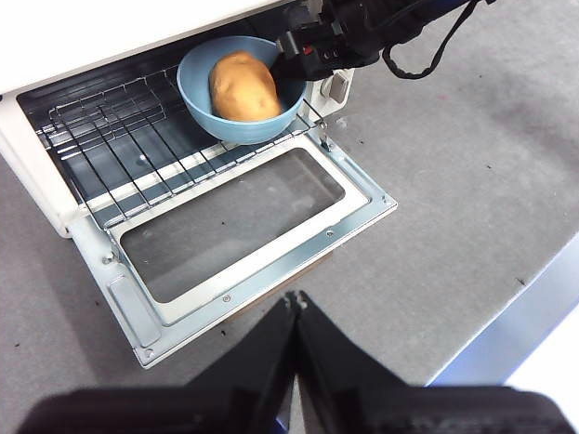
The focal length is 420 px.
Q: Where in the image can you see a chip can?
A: not found
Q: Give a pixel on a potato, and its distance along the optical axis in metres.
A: (243, 86), 0.393 m
